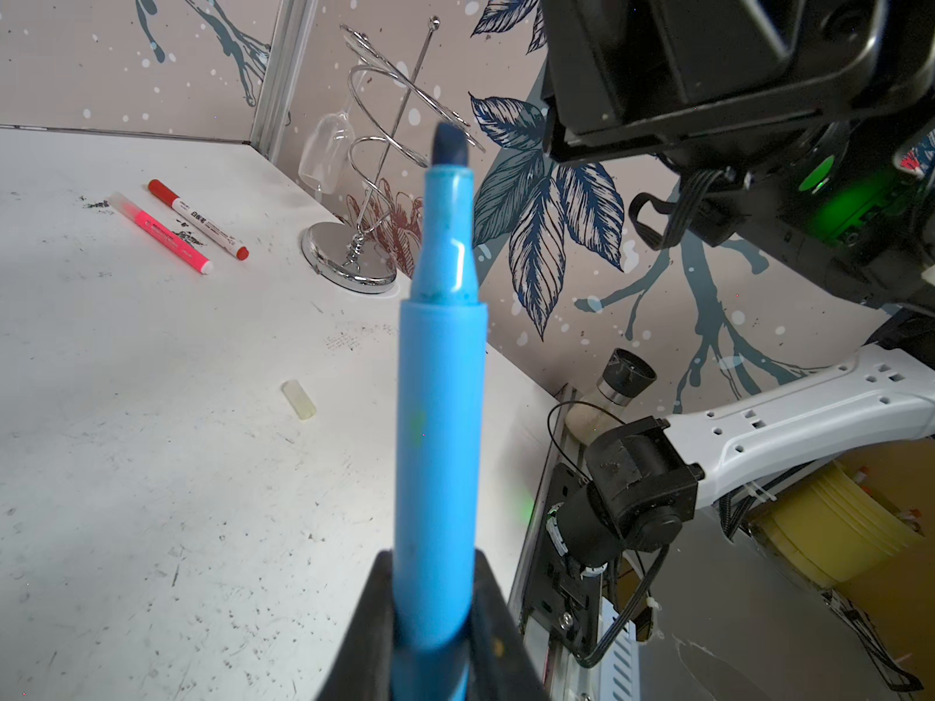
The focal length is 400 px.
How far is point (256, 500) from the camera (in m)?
0.297
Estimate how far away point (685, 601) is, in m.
0.445
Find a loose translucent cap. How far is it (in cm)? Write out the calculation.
Location: (299, 399)
Opposite edges: (286, 381), (310, 418)
Size in pixels = √((310 − 286)² + (418 − 381)²) = 44 px
Real size ≈ 4.2 cm
Depth = focal length × real size ÷ size in pixels = 400 × 4.2 ÷ 44 = 38.2 cm
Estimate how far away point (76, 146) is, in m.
0.480
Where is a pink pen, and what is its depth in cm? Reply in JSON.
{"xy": [166, 232], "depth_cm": 43.3}
